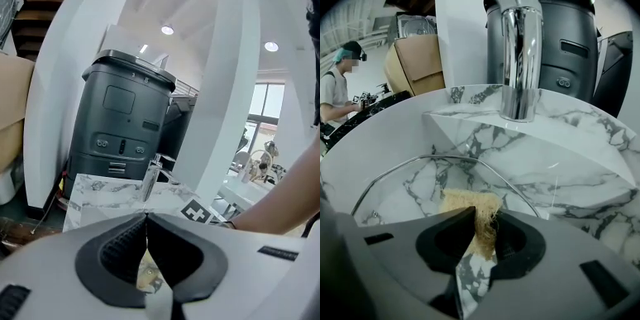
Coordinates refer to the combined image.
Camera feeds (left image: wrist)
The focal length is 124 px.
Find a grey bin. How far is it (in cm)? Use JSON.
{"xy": [120, 120], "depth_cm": 65.7}
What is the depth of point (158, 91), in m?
0.698
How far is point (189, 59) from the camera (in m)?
2.812
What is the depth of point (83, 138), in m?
0.636
